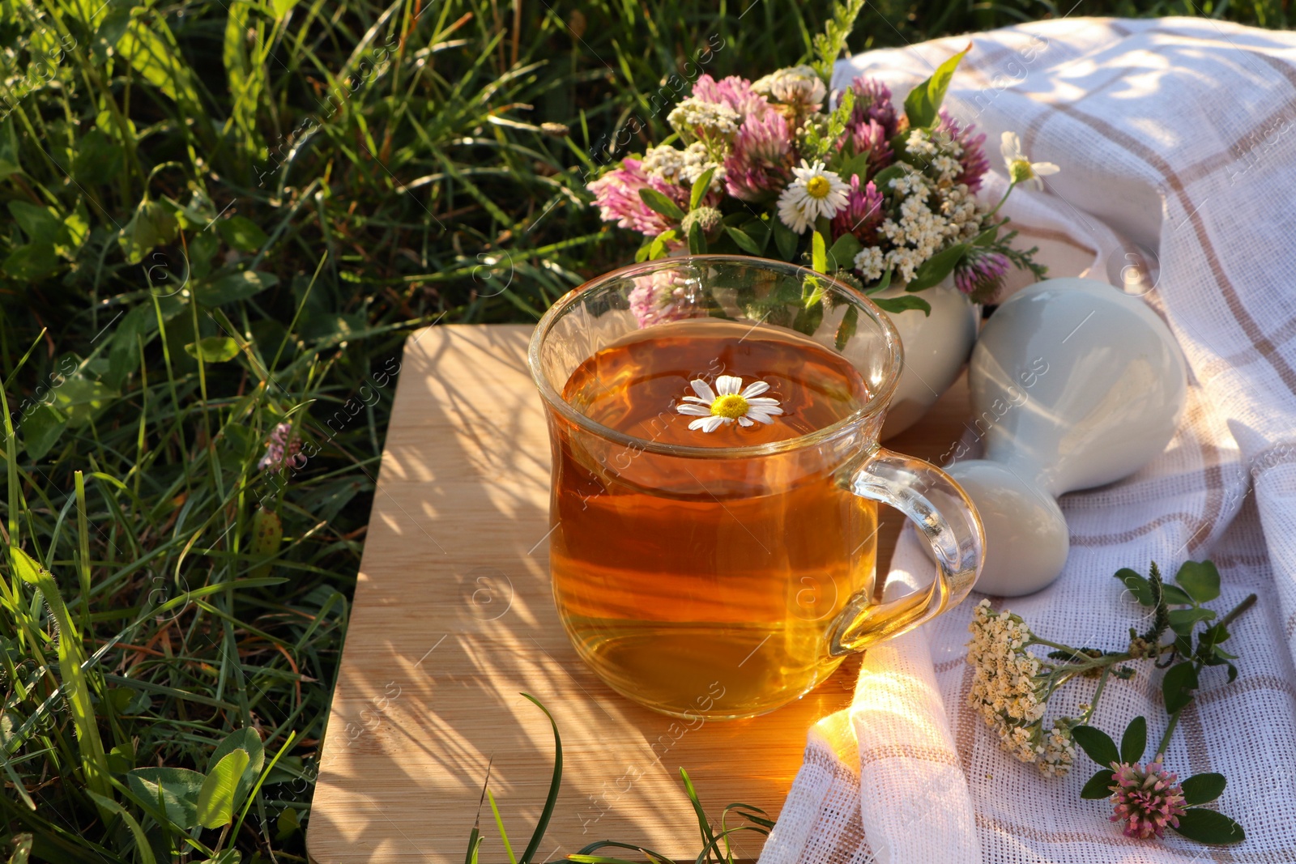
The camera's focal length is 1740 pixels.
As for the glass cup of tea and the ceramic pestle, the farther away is the ceramic pestle.
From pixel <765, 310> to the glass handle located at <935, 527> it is 0.08 m.
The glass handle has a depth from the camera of 0.39 m.
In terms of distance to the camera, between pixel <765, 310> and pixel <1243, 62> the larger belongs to pixel <1243, 62>.
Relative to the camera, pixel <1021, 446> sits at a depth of 0.48 m.
